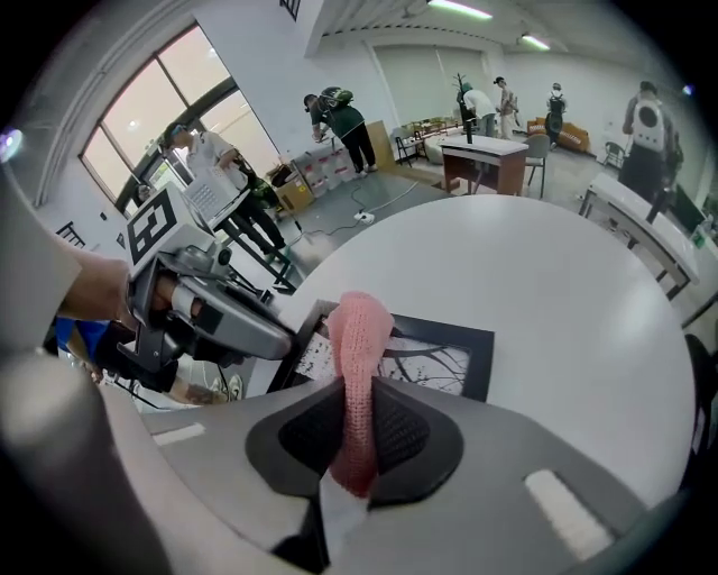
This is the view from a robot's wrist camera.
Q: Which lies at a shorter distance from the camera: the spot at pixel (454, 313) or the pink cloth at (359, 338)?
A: The pink cloth at (359, 338).
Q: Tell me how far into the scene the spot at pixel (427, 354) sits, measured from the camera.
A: Approx. 10.6 centimeters.
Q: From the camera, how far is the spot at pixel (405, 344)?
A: Approx. 11.6 centimeters.
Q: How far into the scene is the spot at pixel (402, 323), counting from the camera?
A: Approx. 12.4 centimeters.
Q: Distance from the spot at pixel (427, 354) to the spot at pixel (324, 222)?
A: Approx. 211.4 centimeters.
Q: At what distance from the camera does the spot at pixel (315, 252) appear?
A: Approx. 163.8 centimeters.
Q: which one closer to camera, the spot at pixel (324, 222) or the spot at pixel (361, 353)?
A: The spot at pixel (361, 353).
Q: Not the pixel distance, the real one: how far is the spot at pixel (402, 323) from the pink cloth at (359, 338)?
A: Approx. 4.3 centimeters.
